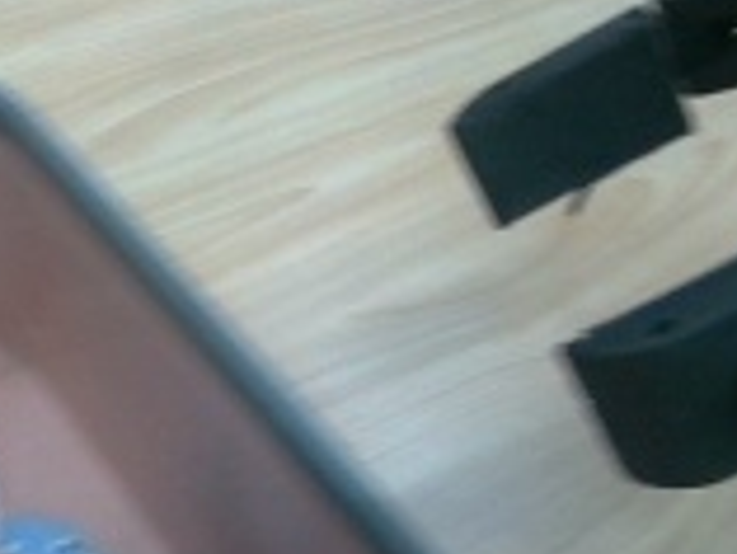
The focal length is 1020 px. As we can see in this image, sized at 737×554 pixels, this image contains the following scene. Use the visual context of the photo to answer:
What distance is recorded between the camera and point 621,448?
122mm

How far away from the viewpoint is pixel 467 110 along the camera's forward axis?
0.610 ft

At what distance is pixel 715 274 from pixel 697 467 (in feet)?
0.073

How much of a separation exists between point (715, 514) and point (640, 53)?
0.533 ft

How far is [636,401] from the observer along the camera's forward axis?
0.116 meters

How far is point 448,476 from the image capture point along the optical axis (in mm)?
287

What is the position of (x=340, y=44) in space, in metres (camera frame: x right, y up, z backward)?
(-0.012, 0.095, -0.435)

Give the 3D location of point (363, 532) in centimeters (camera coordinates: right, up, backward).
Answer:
(-0.1, -4.4, -17.3)

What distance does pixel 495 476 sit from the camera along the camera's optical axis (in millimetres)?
289

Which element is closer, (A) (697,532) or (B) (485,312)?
(A) (697,532)

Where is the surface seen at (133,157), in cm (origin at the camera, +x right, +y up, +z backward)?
(-8.3, 4.1, -36.6)

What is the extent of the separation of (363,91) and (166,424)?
22.1 cm

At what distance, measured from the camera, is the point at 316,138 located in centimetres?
38.7

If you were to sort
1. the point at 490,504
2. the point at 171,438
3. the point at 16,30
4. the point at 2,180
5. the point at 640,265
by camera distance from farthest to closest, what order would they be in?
the point at 16,30 > the point at 640,265 > the point at 490,504 > the point at 2,180 > the point at 171,438

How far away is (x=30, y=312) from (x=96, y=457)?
0.141ft

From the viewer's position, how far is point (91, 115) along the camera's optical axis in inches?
14.93

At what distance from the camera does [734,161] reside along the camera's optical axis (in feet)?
1.360

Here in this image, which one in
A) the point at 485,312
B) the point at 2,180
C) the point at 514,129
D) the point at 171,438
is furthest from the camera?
the point at 485,312

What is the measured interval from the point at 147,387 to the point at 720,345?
0.478ft

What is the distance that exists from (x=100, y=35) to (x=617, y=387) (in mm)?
346

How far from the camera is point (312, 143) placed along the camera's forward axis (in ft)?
1.264

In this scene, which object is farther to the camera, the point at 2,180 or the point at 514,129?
the point at 2,180

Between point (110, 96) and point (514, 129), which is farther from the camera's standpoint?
point (110, 96)
